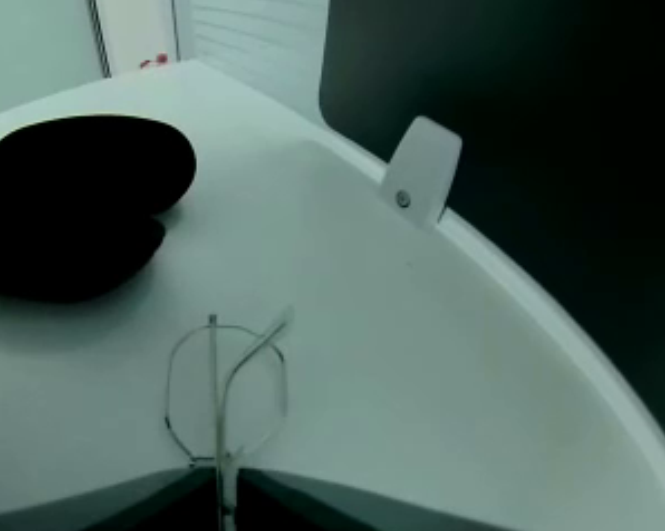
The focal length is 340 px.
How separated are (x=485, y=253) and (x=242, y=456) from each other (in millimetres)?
174

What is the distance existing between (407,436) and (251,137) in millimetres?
242

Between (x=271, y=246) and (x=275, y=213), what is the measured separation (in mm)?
30

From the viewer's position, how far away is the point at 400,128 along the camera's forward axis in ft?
0.699

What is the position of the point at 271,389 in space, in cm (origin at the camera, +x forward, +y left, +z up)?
(13.2, 2.4, -5.1)

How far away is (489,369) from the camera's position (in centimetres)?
16.1

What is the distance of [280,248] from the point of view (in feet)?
0.609

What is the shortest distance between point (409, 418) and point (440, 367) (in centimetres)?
3.1

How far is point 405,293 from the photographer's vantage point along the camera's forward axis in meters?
0.181

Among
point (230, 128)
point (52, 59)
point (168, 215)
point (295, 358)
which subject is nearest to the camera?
point (295, 358)

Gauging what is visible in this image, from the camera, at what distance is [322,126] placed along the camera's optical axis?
295 mm

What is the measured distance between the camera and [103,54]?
94.5 centimetres

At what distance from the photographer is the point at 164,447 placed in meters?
0.105

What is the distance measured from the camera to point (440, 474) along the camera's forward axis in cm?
12.3

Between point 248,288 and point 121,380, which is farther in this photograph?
point 248,288

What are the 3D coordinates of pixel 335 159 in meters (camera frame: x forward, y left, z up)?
(0.259, -0.004, 0.081)

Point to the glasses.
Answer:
(226, 384)

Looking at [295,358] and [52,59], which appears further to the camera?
[52,59]
